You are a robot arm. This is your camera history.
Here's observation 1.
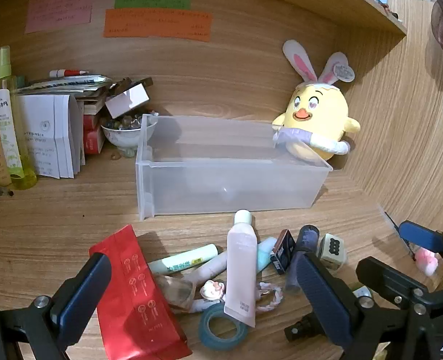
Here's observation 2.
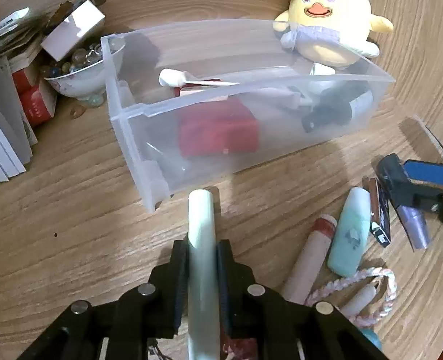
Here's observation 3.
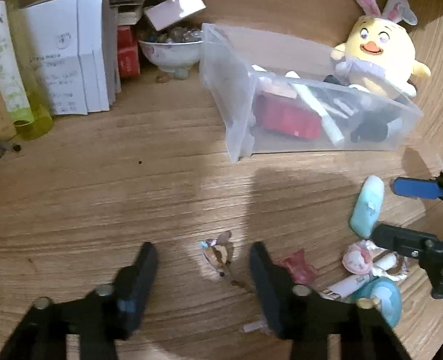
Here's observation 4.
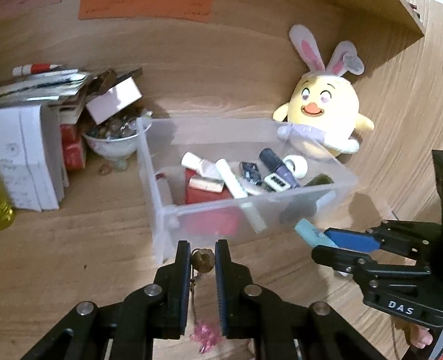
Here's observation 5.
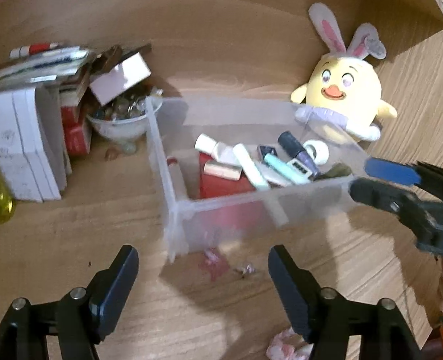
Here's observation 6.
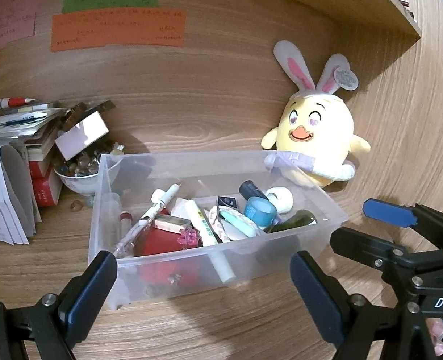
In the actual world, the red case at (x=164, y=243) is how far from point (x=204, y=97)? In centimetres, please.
26.1 cm
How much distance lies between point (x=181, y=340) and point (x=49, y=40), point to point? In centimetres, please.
41.4 cm
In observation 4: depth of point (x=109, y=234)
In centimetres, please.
21.2 cm
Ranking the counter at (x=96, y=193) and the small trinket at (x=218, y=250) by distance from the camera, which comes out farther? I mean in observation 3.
the counter
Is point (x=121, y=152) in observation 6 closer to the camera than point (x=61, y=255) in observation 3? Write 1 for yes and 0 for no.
0
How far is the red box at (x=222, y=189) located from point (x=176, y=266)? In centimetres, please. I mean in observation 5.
8.6 cm
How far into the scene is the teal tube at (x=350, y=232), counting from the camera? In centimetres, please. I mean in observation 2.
12.4 cm
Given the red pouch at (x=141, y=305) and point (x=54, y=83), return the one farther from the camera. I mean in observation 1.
point (x=54, y=83)
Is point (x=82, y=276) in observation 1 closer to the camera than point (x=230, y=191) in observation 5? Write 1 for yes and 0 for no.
1
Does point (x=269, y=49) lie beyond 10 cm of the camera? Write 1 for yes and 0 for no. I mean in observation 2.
1
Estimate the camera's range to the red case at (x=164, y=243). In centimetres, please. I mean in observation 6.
21.4 cm
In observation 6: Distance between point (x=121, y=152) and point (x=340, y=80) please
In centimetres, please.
40.5 cm
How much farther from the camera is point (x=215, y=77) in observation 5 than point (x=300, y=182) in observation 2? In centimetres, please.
19.2 cm
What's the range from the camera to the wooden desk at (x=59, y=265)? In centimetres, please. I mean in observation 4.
16.5 cm
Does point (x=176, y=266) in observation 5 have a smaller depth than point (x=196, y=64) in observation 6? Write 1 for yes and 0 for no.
1
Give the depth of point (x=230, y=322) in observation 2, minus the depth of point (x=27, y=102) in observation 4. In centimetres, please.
-8.6 cm
